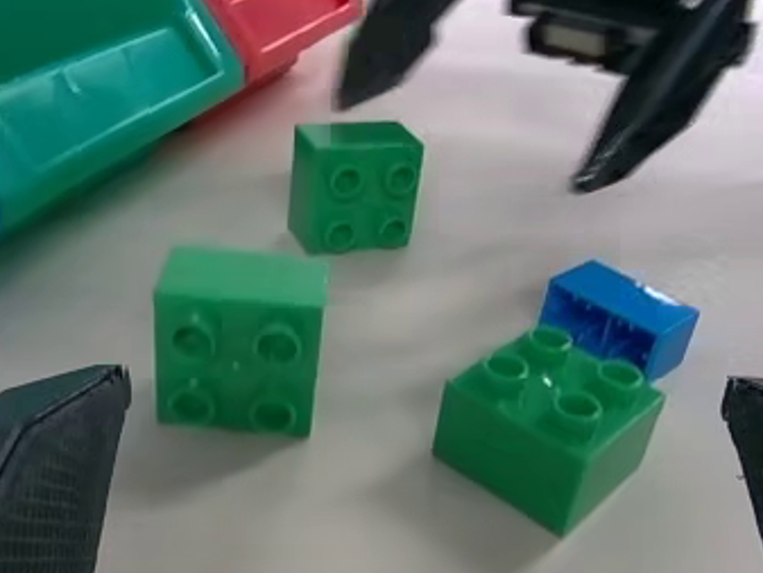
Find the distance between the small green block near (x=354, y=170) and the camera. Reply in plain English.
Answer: The camera is separated from the small green block near (x=354, y=170) by 24.2 cm.
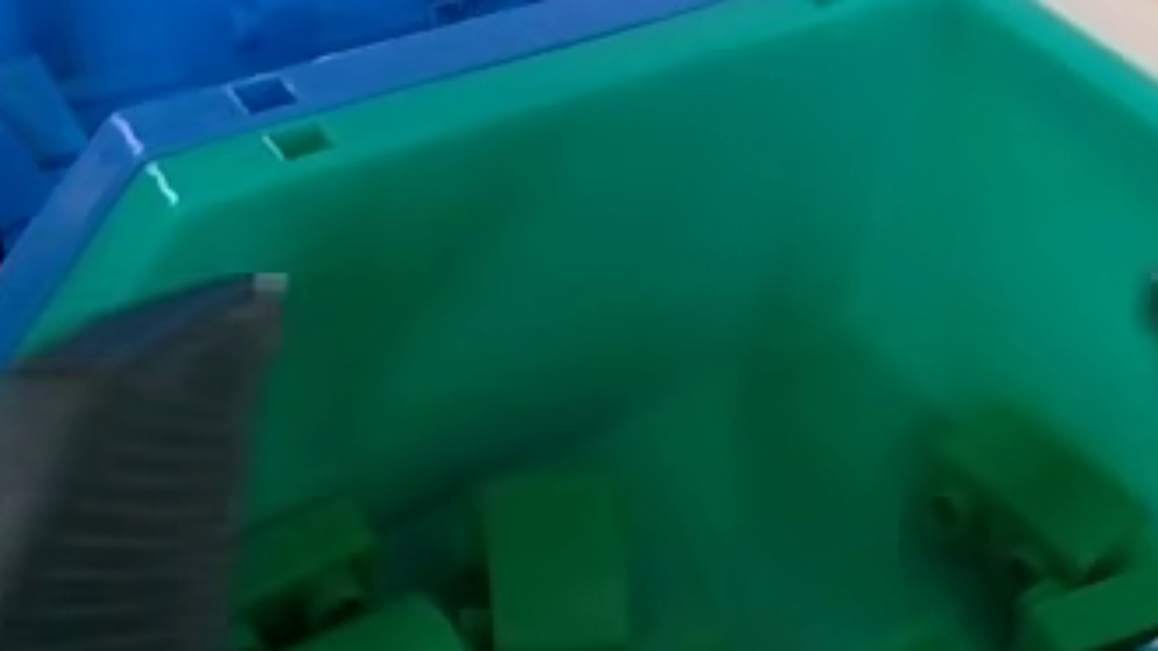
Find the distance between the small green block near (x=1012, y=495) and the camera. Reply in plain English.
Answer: The camera is separated from the small green block near (x=1012, y=495) by 23.2 cm.
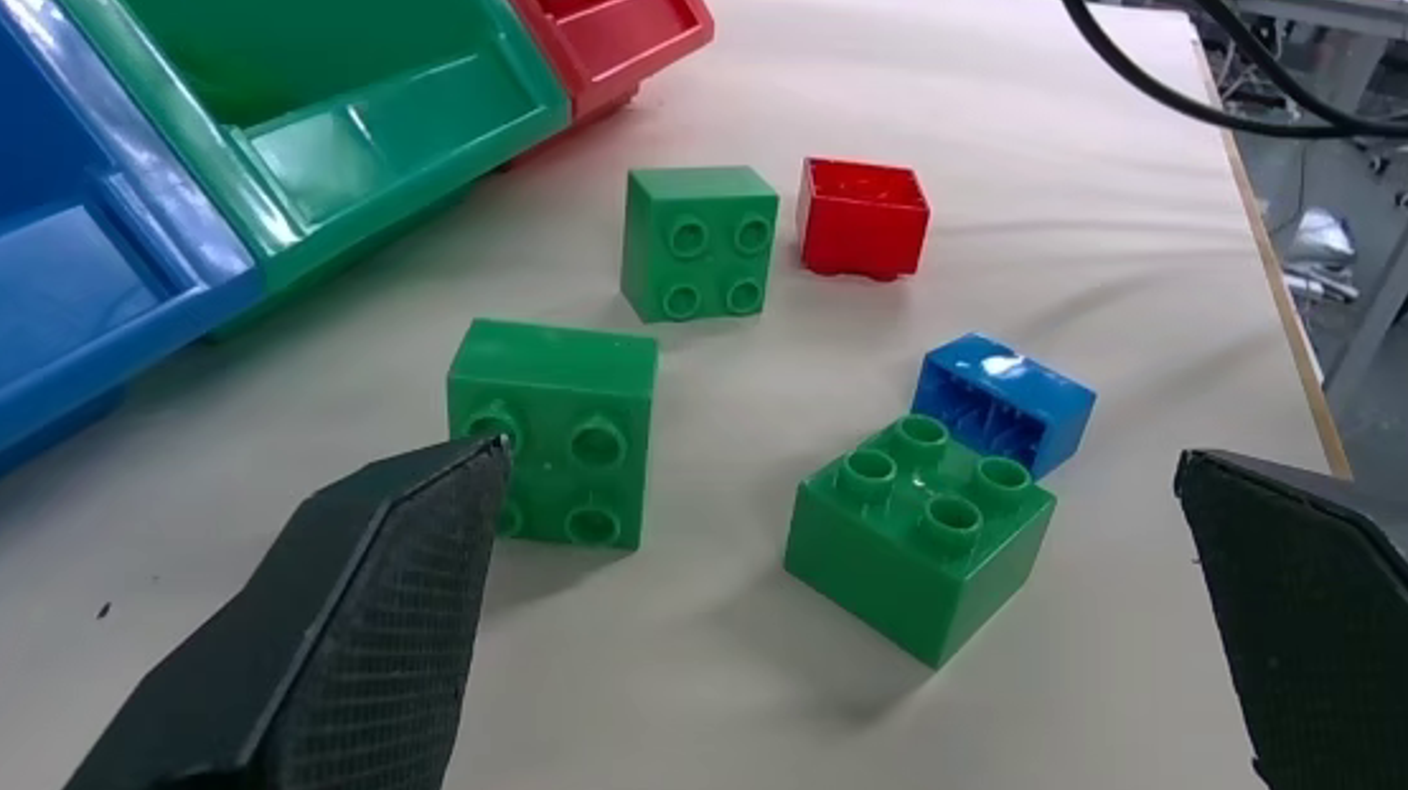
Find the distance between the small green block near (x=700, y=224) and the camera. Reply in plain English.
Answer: The camera is separated from the small green block near (x=700, y=224) by 23.0 cm.
